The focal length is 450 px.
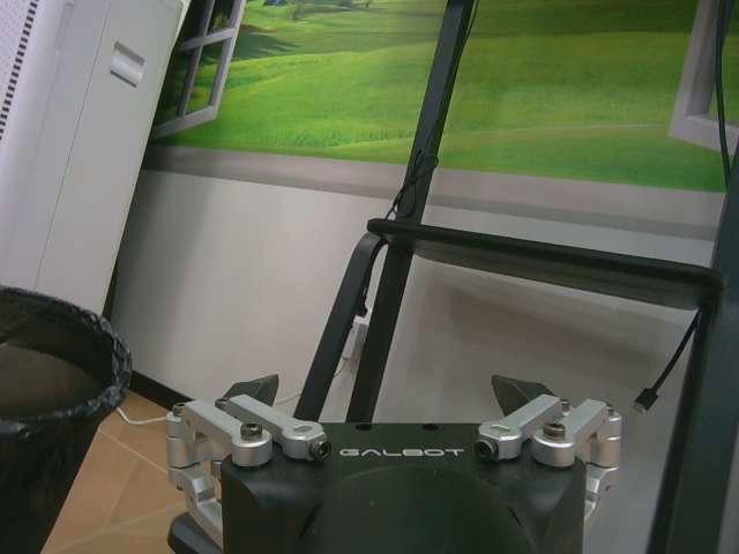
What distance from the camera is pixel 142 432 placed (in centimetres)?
111.1

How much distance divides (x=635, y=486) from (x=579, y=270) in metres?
0.433

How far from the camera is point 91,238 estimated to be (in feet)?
3.394

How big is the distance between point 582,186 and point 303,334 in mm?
702

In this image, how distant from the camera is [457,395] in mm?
928

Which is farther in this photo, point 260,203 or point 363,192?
point 260,203

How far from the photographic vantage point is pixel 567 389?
2.735 ft

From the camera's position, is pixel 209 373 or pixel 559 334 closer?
pixel 559 334

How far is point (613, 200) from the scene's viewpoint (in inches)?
33.00

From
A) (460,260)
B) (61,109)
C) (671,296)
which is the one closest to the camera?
(671,296)

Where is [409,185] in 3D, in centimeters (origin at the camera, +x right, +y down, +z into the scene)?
(8.9, -18.9, 89.6)

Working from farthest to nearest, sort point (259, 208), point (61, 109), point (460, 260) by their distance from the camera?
point (259, 208) > point (61, 109) > point (460, 260)

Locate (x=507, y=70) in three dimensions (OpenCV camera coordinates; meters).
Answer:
(0.306, -0.451, 0.964)

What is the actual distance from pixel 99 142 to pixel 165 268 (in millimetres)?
472

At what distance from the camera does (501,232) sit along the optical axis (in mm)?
925

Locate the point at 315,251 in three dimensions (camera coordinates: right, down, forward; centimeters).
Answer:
(-12.2, -7.4, 113.6)

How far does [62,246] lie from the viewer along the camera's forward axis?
0.980 meters

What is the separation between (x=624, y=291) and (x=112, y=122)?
3.576 feet

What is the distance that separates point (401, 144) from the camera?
106.1 cm

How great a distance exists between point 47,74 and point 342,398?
90.9 centimetres

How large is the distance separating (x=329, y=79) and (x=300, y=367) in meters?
0.751

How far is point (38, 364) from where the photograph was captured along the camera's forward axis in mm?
523
